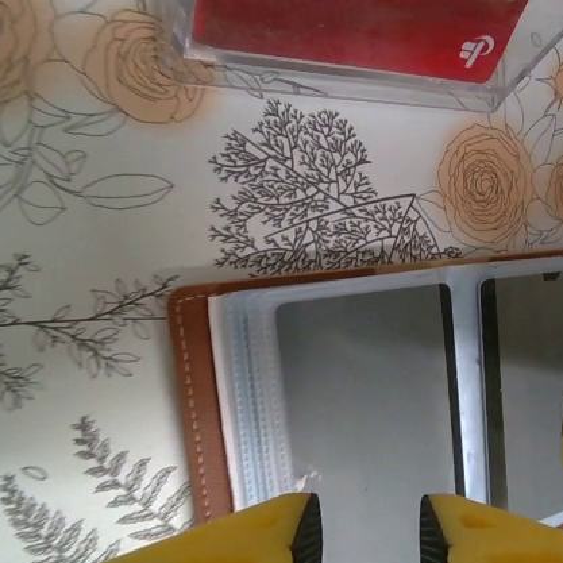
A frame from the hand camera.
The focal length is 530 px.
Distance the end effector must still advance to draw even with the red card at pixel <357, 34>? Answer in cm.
Approx. 8.2 cm.
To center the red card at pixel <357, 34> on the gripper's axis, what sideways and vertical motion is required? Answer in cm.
0.3 cm left and 8.0 cm up, roughly.
